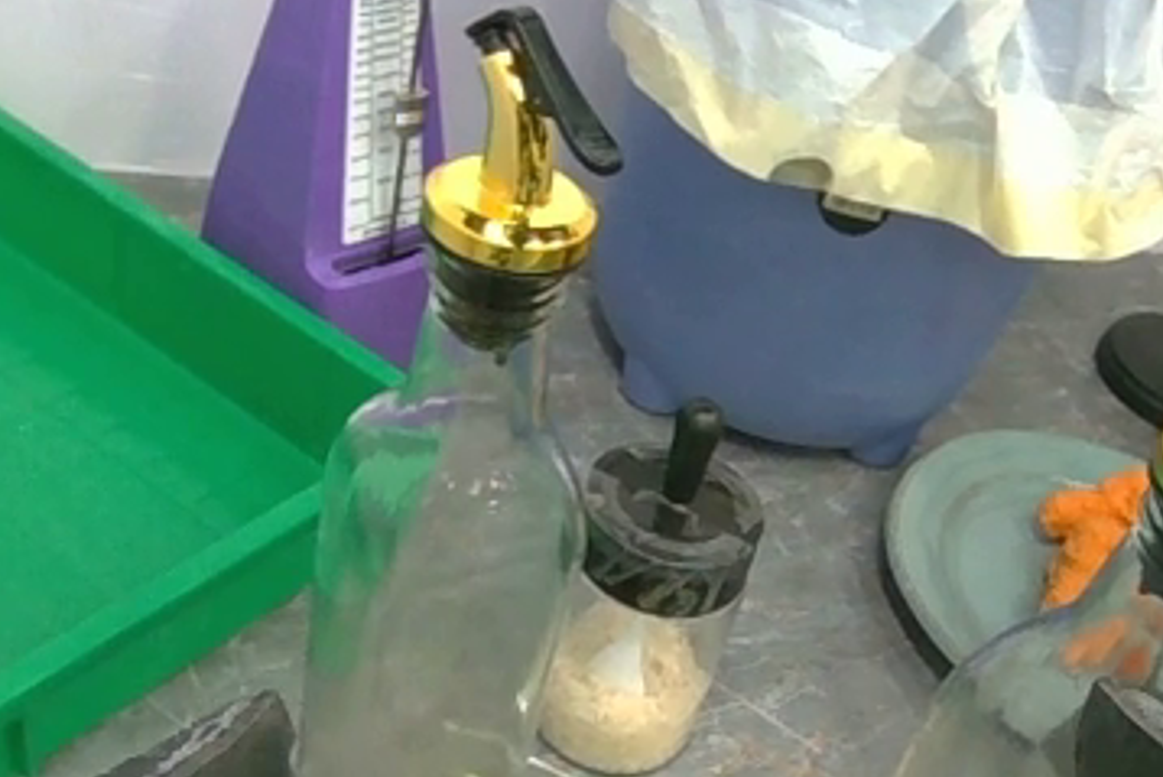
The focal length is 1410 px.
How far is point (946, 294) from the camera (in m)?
0.604
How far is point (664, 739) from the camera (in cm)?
50.9
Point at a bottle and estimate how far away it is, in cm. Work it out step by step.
Location: (446, 525)
Opposite edges: (327, 486), (579, 512)
Apparent size = sqrt((579 - 327)**2 + (512 - 486)**2) = 253 px
True size ~ 5.8 cm
Depth = focal length * true size / apparent size = 1410 * 5.8 / 253 = 32.3 cm
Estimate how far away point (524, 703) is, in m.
0.362
